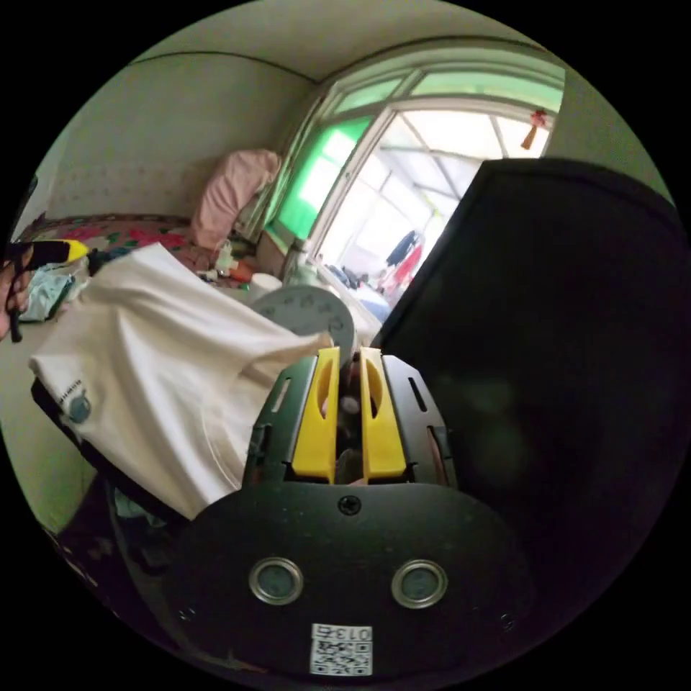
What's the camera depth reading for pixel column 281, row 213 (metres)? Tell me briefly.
Close to 1.50 m.
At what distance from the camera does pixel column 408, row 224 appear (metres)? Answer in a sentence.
I'd estimate 2.32 m.
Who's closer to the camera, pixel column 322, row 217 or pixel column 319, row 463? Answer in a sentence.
The nearer one is pixel column 319, row 463.
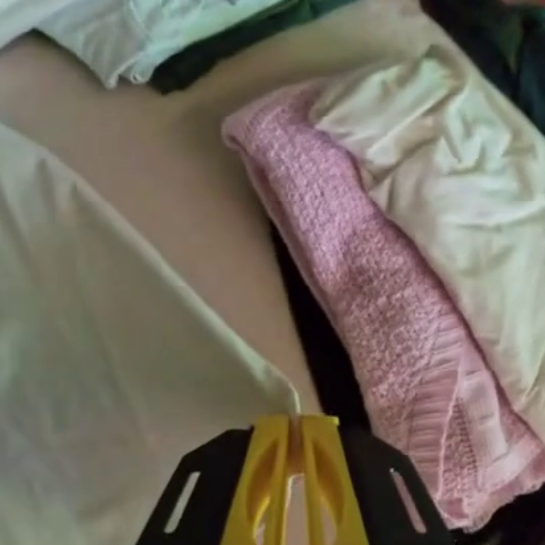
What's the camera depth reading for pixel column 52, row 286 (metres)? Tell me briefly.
Close to 0.21 m.
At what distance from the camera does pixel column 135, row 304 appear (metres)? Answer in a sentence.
I'd estimate 0.21 m.
